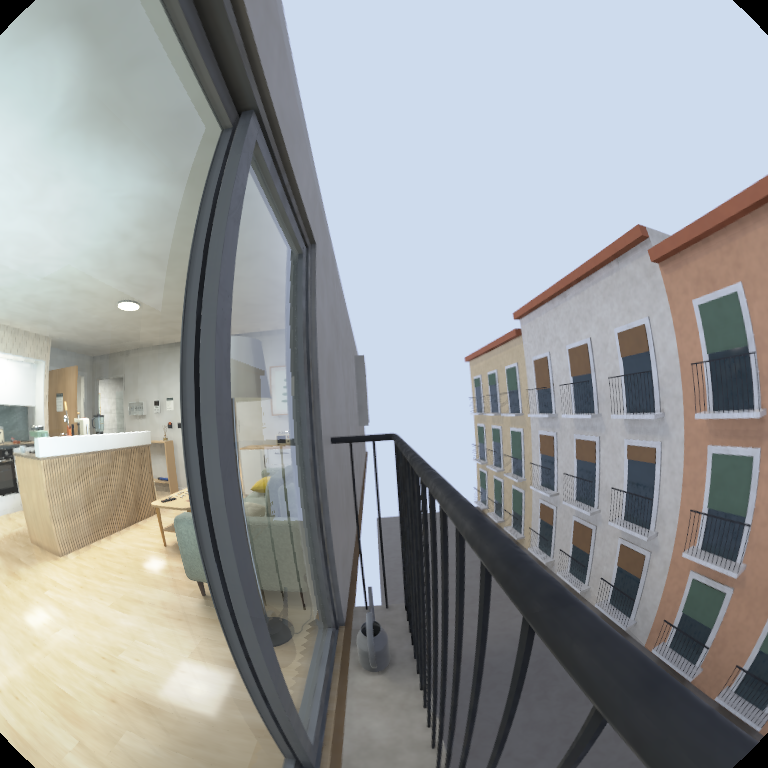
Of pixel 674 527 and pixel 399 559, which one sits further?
pixel 399 559

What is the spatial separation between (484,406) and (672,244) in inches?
573.45

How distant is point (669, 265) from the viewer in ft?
14.837

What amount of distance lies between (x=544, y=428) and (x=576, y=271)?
6173mm

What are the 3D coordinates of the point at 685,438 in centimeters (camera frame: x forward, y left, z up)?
(449.9, -659.8, -119.3)

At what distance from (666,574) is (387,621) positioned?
8.111 meters

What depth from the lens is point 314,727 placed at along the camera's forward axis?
22.95 inches

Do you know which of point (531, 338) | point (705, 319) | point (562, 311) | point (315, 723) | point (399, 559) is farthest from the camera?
point (399, 559)

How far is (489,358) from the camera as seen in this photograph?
16722 mm

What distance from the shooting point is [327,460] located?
5.008ft

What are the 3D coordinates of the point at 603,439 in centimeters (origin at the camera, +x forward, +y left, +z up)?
(757.2, -649.1, -164.1)

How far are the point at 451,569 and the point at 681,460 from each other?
1011.5cm

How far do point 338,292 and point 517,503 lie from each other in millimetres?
14186

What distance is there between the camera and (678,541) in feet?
13.855

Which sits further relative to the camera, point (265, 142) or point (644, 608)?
point (644, 608)

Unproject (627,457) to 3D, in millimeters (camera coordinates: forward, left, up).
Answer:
(6394, -6474, -1954)

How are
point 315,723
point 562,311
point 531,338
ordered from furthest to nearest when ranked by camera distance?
point 531,338 > point 562,311 > point 315,723

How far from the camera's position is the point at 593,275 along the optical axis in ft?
24.283

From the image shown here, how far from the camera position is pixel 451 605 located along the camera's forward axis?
8901 mm

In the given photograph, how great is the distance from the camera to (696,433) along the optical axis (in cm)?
418.2

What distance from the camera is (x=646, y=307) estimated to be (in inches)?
217.77

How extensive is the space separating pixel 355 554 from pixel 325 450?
1.355 meters

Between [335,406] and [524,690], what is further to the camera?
[524,690]
